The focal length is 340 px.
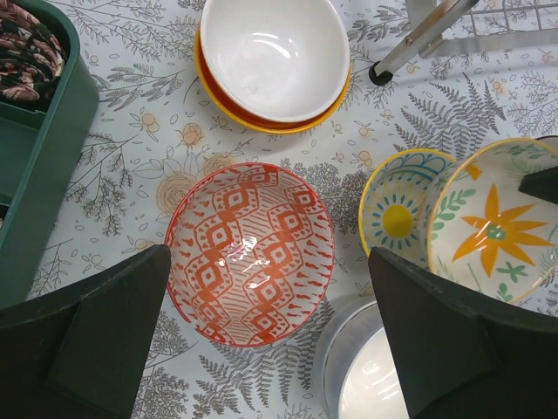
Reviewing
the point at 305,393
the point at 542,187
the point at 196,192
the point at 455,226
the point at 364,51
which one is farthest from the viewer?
the point at 364,51

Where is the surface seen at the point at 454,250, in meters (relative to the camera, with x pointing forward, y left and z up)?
(0.273, -0.147, -0.030)

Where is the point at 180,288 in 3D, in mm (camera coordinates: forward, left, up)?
(209, 56, -46)

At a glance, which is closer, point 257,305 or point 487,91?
point 257,305

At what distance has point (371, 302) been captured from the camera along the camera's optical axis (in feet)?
0.774

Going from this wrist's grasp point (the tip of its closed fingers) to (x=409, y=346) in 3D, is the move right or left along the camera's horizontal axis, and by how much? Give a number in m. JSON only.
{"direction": "right", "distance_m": 0.045}

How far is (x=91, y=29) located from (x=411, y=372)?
339mm

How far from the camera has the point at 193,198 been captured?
21.2 centimetres

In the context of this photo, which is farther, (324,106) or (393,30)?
(393,30)

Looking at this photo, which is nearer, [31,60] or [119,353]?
[119,353]

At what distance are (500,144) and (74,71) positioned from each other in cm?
28.2

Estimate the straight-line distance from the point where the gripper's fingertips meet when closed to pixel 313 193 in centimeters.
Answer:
9.5

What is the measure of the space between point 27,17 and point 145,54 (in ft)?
0.325

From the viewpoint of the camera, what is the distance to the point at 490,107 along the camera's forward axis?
1.205ft

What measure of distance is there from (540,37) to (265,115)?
0.267m

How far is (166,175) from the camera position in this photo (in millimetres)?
294

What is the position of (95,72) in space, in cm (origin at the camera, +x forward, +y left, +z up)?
(28.7, 15.0, 11.9)

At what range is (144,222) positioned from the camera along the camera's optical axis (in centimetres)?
28.8

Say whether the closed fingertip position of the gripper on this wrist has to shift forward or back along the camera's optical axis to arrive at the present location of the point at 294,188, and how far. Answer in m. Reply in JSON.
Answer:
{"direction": "forward", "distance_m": 0.087}

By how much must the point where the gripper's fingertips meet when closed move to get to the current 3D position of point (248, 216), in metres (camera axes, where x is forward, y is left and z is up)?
(0.111, 0.016, 0.015)

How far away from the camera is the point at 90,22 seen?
11.37 inches

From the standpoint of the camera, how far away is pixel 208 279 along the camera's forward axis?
246mm

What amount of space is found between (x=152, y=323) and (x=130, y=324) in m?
0.021

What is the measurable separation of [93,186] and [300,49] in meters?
0.209

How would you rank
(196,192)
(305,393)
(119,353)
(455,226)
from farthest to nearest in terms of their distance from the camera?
(305,393), (455,226), (196,192), (119,353)

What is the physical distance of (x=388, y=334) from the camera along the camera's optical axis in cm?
12.7

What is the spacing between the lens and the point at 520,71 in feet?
1.243
